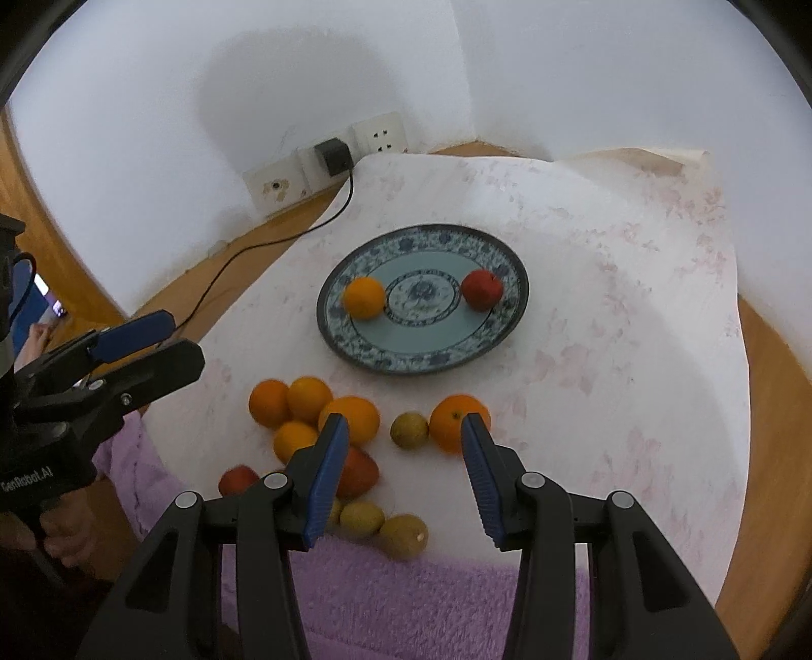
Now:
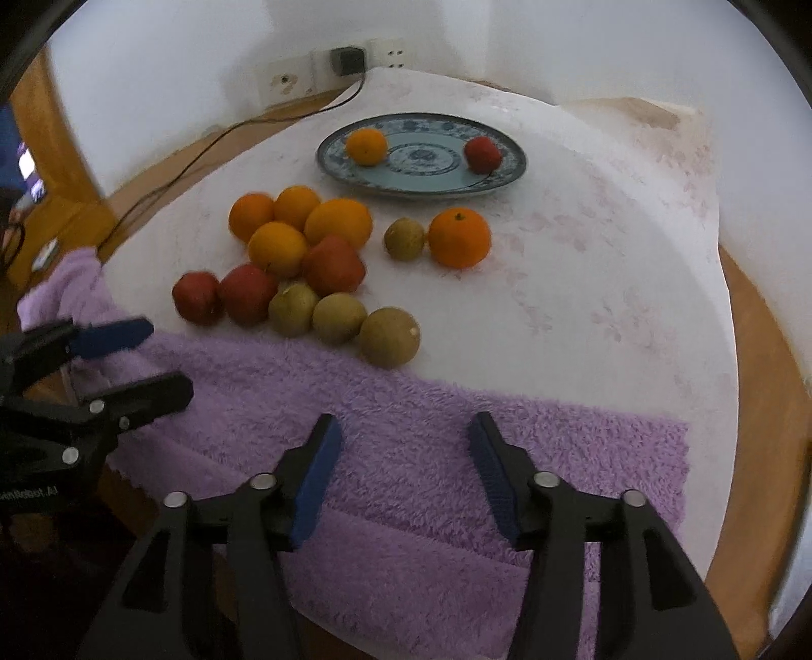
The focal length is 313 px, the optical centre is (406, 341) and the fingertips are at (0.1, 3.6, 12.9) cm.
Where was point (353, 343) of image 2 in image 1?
[375, 537]
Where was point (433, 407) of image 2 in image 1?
[439, 580]
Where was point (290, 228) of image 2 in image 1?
[306, 431]
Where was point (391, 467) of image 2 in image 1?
[410, 622]
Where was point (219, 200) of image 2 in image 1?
[236, 361]
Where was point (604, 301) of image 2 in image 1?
[605, 455]
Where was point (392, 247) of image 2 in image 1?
[399, 443]
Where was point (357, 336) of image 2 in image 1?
[377, 534]
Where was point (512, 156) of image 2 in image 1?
[513, 275]
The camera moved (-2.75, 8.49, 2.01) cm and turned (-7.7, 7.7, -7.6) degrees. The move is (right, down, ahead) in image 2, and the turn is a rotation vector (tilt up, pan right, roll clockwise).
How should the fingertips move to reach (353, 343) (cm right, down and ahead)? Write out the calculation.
Match in image 1: (375, 537)
Lens distortion: too large to triangulate
Depth ~ 14.1 cm
Right of the camera = (x - centre x) * depth / focal length = (353 - 406) * 14.1 / 313 = -2.4 cm
Down from the camera = (y - centre y) * depth / focal length = (343 - 341) * 14.1 / 313 = 0.1 cm
From the fingertips = (right, down, depth) - fingertips = (-2.4, 0.1, 14.1) - (0.1, 3.6, 12.9) = (-2.5, -3.5, 1.2) cm
Between the fingers? no
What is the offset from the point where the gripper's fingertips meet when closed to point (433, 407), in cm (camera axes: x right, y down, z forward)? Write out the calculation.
Match in image 1: (439, 580)
Lens distortion: too large to triangulate
Depth ~ 12.6 cm
Right of the camera = (x - centre x) * depth / focal length = (433 - 406) * 12.6 / 313 = 1.1 cm
Down from the camera = (y - centre y) * depth / focal length = (407 - 341) * 12.6 / 313 = 2.7 cm
From the fingertips = (right, down, depth) - fingertips = (1.1, 2.7, 12.6) - (0.1, 3.6, 12.9) = (1.0, -0.9, -0.3) cm
Between the fingers? maybe
